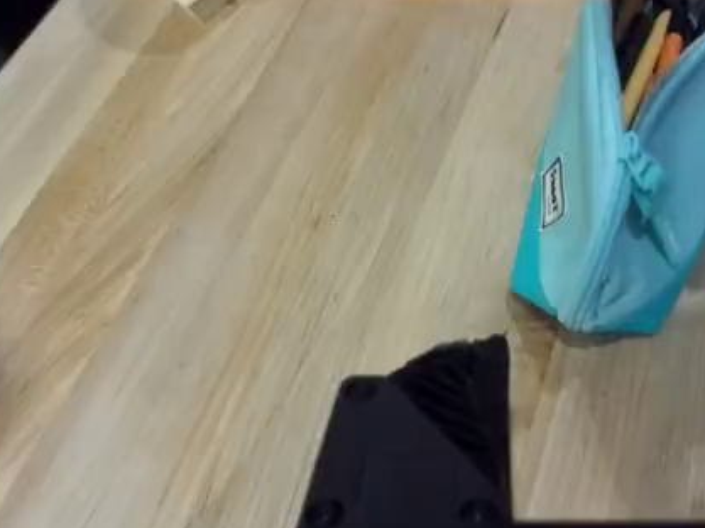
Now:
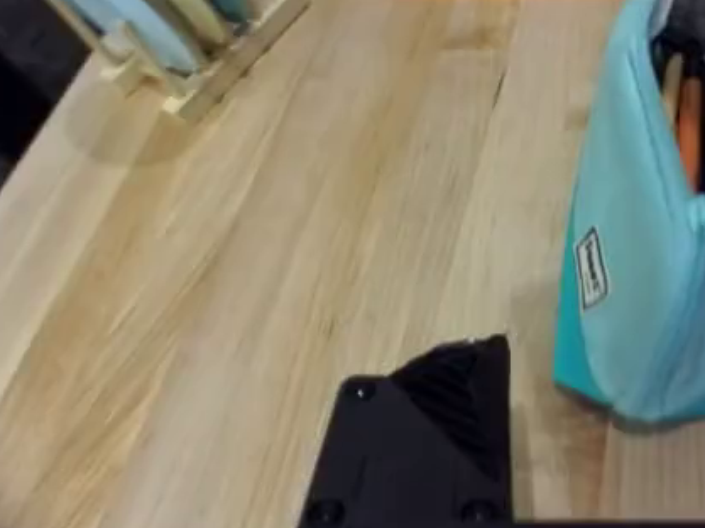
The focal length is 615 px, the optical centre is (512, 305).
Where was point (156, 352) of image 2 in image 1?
[151, 223]
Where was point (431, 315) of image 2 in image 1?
[411, 220]
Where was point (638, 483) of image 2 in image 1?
[575, 381]
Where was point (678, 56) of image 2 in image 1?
[668, 12]
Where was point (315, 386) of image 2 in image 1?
[297, 270]
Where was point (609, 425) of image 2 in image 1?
[557, 331]
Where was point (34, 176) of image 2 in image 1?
[45, 49]
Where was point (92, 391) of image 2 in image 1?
[87, 251]
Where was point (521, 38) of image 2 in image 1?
out of view
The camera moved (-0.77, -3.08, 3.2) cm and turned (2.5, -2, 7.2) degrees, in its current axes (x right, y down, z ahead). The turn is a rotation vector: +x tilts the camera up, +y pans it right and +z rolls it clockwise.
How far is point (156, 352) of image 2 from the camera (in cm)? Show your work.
Match in image 1: (151, 223)
Lens distortion: small
Corrected for the turn = (151, 223) rotated by (-2.5, 2, -7.2) degrees = (175, 295)
Parallax in y = 295 − 352 = -57 px
Pixels from centre = 295 − 305 = -10 px
Depth = (focal length × move down − pixels from centre × move ahead) / parallax = (615 × (-3.08) − (-10) × 3.2) / (-57) = (-1894.2 − (-32)) / (-57) = -1862.2 / (-57) = 32.7 cm
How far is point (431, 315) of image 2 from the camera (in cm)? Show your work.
Match in image 1: (411, 220)
Lens distortion: small
Corrected for the turn = (411, 220) rotated by (-2.5, 2, -7.2) degrees = (425, 259)
Parallax in y = 259 − 315 = -56 px
Pixels from centre = 259 − 305 = -46 px
Depth = (focal length × move down − pixels from centre × move ahead) / parallax = (615 × (-3.08) − (-46) × 3.2) / (-56) = (-1894.2 − (-147.2)) / (-56) = -1747 / (-56) = 31.2 cm
